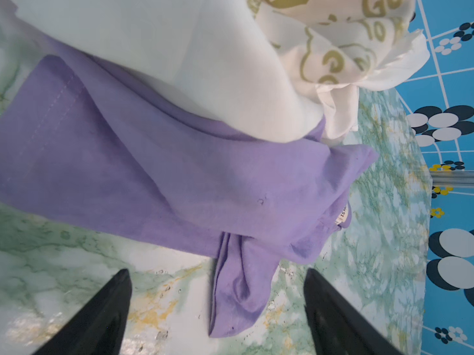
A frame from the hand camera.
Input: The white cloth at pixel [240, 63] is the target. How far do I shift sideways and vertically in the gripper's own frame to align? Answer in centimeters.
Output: Right: 0.9 centimeters, up: 8.2 centimeters
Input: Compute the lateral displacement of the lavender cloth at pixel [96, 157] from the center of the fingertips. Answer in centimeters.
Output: Left: 7.5 centimeters
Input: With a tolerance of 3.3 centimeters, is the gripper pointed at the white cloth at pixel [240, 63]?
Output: No
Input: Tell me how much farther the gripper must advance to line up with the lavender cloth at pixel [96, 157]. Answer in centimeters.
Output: About 6.4 centimeters
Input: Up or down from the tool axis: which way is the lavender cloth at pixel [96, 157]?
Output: Up
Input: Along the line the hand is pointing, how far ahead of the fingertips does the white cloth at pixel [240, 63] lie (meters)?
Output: About 0.010 meters
